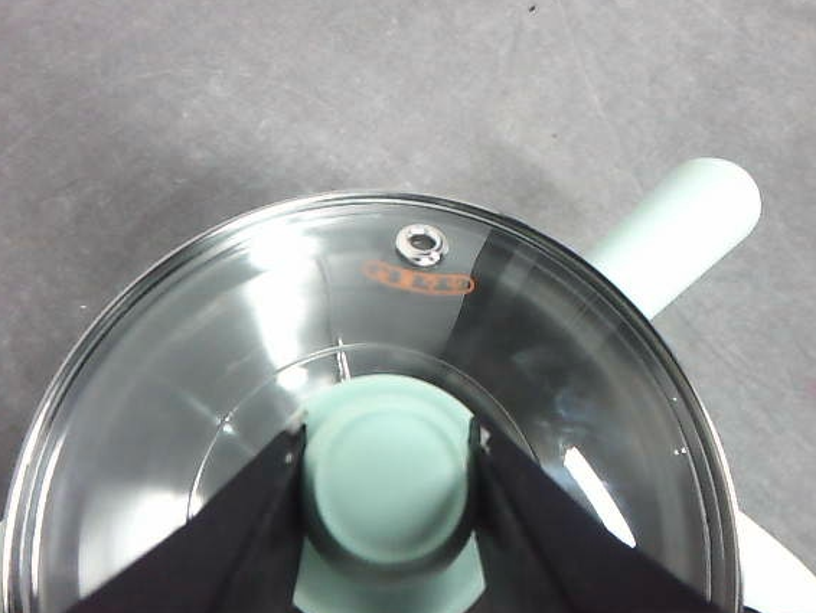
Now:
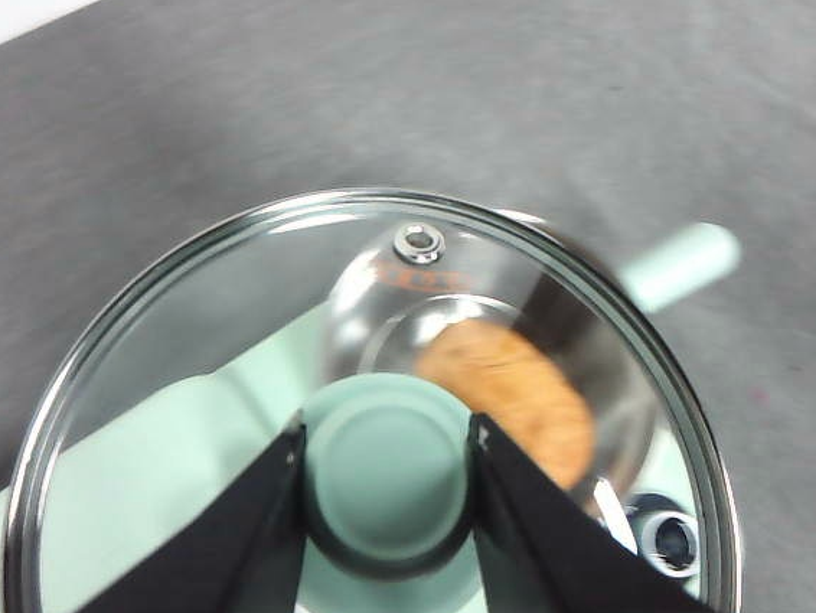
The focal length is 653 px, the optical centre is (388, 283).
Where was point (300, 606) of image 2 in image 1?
moved
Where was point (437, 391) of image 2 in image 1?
moved
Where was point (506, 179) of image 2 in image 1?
[408, 156]
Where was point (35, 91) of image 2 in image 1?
out of view
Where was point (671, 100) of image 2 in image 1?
[610, 10]
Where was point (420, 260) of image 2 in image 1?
moved
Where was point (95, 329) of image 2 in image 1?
moved
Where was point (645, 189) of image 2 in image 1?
[599, 133]
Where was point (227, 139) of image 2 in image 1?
out of view
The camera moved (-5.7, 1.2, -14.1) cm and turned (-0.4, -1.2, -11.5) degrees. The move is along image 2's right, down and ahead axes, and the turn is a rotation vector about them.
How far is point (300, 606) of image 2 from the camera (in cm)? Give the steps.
Same point in image 1: it moved, so can't triangulate
Depth by eye ≈ 11.5 cm
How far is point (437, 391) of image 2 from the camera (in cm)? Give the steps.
Same point in image 1: it moved, so can't triangulate
Depth by eye ≈ 11.8 cm
